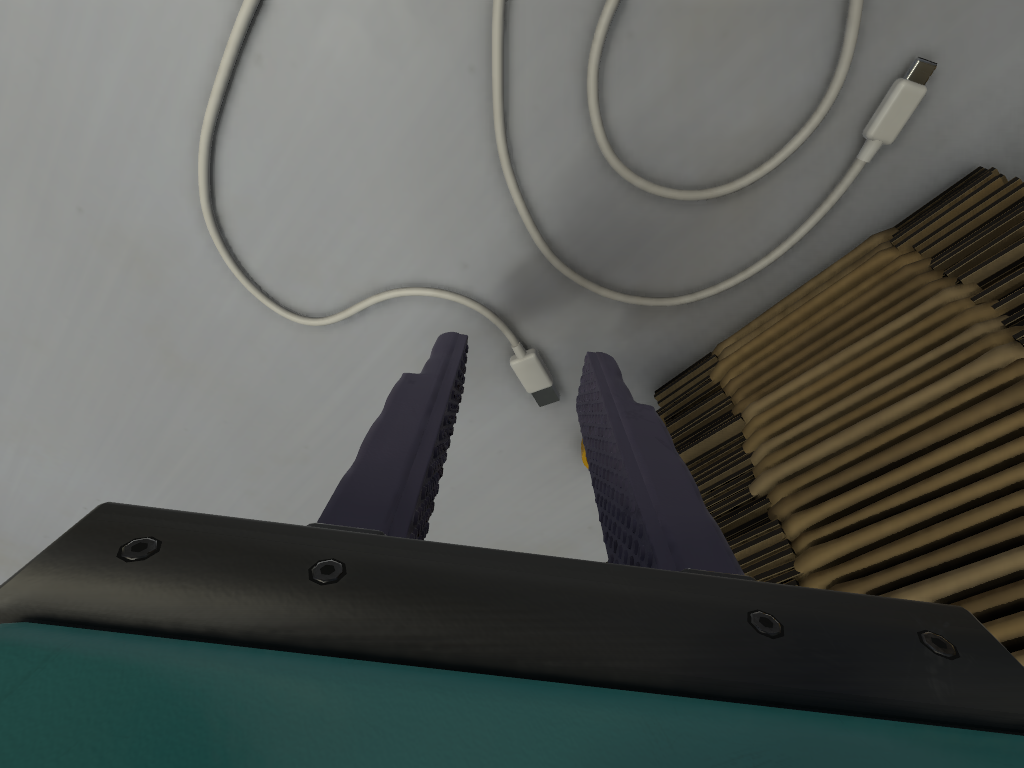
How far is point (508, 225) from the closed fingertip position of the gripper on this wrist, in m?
0.072

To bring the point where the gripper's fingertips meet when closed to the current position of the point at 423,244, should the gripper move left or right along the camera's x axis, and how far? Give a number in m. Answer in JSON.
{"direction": "left", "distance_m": 0.045}

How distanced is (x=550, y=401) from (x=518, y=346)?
0.040 meters

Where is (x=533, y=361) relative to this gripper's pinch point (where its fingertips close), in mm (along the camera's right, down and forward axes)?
(7, -7, 67)

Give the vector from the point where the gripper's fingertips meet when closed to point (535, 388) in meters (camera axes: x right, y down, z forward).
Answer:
(0.008, 0.007, 0.078)

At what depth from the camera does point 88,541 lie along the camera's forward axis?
0.069 meters

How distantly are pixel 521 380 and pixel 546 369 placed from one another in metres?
0.014

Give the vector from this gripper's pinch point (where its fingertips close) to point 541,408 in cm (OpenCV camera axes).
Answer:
(1.2, 1.9, 9.7)

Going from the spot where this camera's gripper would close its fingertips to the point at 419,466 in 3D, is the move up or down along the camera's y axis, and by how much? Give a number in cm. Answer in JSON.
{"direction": "down", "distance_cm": 2.3}

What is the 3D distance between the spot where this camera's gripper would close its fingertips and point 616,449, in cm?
7.7

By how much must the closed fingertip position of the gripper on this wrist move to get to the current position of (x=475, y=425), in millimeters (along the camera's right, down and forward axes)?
(-26, 29, 108)

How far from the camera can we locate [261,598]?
64 mm

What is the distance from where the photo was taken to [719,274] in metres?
0.247

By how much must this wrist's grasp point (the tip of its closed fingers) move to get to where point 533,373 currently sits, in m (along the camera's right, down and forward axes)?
(0.007, -0.001, 0.071)

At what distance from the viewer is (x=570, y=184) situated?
225 millimetres

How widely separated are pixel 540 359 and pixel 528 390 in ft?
0.065

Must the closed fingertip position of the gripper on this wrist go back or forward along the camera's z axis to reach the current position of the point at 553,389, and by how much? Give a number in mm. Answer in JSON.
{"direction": "forward", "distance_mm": 80}

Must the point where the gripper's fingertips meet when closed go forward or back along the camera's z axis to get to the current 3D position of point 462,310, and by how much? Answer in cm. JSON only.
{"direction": "forward", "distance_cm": 5.9}

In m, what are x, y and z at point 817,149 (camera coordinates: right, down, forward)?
(0.121, -0.093, 0.211)

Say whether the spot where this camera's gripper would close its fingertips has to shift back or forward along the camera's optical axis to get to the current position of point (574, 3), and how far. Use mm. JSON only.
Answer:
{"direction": "back", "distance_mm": 22}
